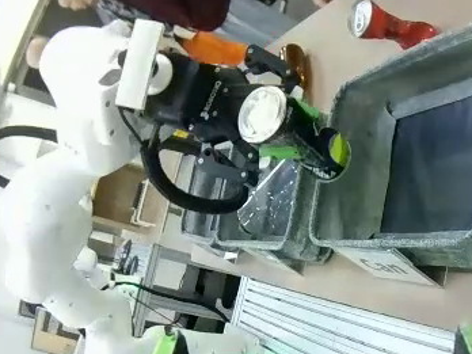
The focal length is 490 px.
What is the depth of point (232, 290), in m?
2.629
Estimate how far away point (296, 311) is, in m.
1.060
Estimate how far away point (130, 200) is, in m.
2.910
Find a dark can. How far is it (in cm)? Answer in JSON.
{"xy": [276, 122], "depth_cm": 42.6}
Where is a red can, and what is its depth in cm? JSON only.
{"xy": [369, 22], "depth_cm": 56.2}
